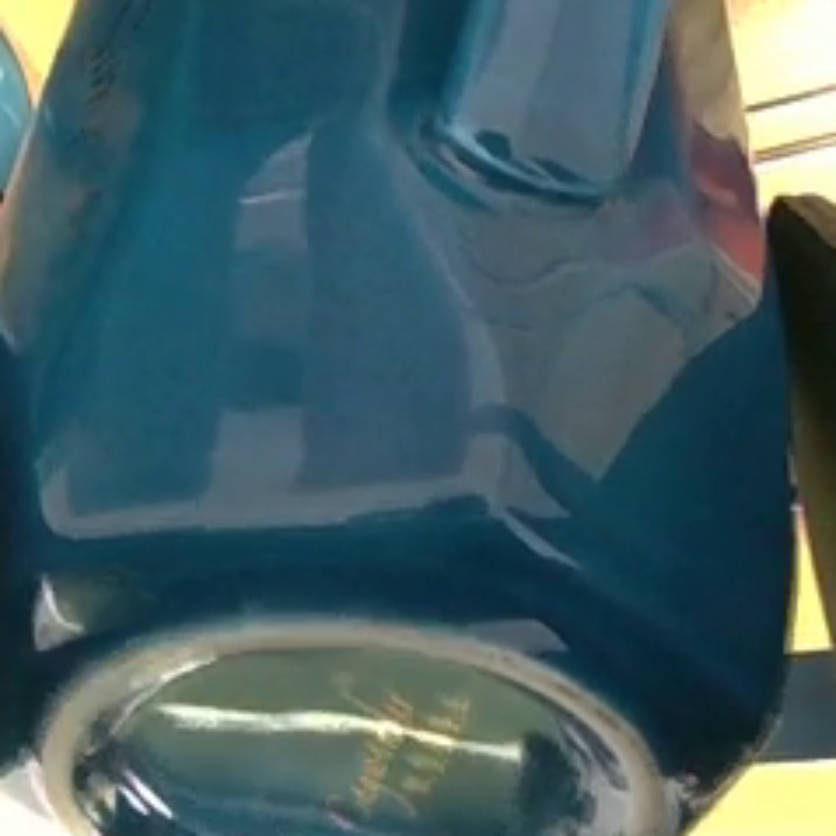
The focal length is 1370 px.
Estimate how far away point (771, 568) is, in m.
0.104
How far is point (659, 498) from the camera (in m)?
0.096
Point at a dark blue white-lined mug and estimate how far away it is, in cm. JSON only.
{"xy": [376, 435], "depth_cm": 8.9}
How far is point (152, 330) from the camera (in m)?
0.095
